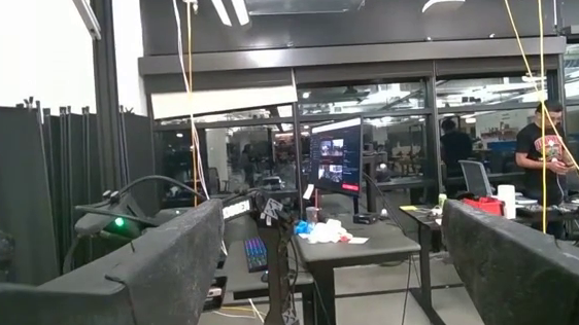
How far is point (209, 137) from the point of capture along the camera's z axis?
3669 millimetres

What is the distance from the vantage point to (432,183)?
354.2cm

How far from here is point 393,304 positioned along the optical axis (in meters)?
2.80

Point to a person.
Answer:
(535, 161)

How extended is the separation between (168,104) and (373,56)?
7.493 ft

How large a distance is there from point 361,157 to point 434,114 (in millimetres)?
2655

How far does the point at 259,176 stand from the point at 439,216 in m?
1.88

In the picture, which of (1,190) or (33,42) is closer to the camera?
(1,190)

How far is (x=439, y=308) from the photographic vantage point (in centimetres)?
268.3

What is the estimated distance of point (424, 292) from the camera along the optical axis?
2668 millimetres

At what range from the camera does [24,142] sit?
2.26m

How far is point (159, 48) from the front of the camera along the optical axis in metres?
3.62

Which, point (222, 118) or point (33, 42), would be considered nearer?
point (33, 42)

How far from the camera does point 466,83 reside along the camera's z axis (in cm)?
362.0

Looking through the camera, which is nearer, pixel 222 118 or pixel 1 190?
pixel 1 190

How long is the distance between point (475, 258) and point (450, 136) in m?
3.99

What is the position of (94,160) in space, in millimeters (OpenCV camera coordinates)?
(-1545, -14, 2715)

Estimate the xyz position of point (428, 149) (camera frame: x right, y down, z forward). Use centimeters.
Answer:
(154.3, -14.4, 362.0)
